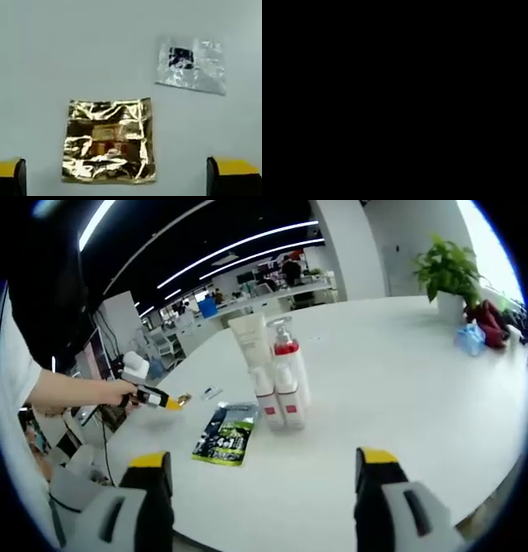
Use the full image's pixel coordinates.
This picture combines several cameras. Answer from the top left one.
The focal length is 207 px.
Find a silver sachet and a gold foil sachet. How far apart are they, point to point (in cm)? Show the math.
Silver sachet: pixel (193, 64), depth ~ 17.6 cm
Gold foil sachet: pixel (109, 139), depth ~ 14.1 cm
Offset across the image ~ 9.3 cm
Depth offset = 17.6 - 14.1 = 3.5 cm
Distance = sqrt(offset across the image**2 + depth offset**2) = sqrt(9.3**2 + 3.5**2) = 9.9 cm
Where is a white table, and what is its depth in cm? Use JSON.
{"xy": [22, 8], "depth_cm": 24.1}
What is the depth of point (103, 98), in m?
0.161
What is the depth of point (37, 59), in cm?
18.7
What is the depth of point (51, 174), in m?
0.126
